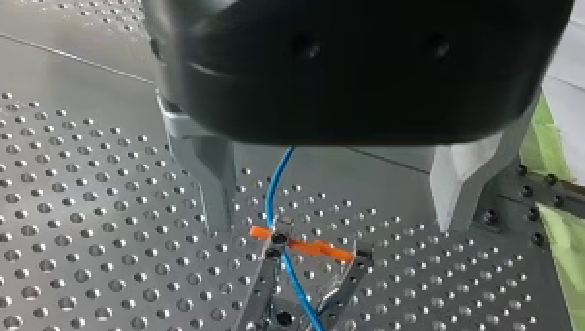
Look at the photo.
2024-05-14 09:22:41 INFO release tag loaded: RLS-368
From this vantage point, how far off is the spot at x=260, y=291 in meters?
0.192 meters.
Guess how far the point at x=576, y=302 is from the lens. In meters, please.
0.434 meters.
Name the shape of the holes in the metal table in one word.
Round
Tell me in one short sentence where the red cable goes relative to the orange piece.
The cable is blue, not red, and it crosses the orange piece.
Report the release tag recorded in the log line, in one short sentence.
The release tag is RLS-368.
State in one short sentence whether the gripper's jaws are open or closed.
The gripper's jaws are open.
